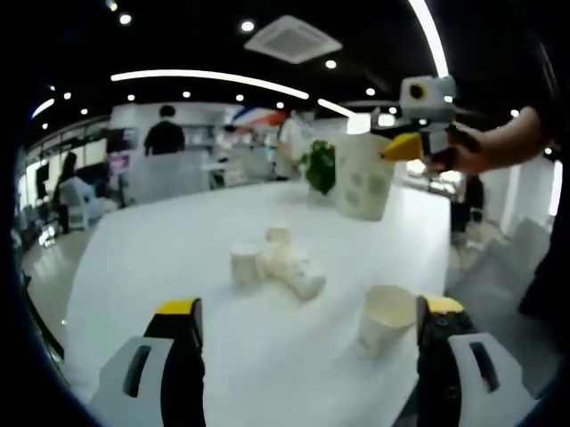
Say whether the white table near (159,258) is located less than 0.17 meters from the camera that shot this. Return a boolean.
false

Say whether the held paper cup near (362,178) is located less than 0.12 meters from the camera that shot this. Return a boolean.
false

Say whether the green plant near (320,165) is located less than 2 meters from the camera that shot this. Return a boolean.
true

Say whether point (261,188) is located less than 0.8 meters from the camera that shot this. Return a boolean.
false

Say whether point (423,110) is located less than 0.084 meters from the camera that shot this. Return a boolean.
false

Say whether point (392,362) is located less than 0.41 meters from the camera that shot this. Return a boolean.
true

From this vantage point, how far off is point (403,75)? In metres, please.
around 2.647 meters

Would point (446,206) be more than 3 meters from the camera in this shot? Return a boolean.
false

